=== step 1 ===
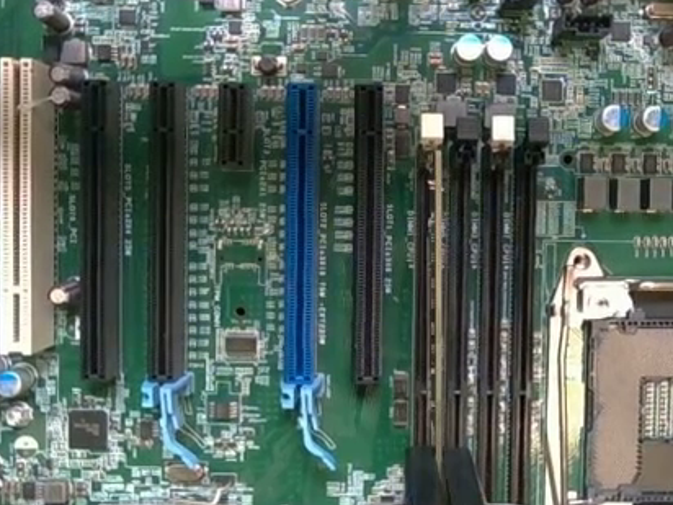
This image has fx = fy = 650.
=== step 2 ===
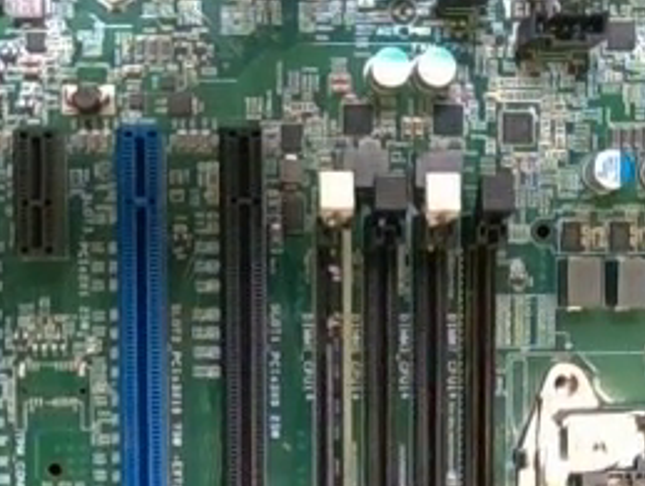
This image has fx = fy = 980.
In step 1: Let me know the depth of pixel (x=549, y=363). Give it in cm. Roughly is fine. 20
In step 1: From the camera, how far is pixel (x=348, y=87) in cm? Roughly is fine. 20
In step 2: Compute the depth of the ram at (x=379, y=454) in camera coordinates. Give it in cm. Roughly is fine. 21
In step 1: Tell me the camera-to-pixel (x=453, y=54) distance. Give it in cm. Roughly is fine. 20
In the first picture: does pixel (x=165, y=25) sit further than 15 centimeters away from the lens yes
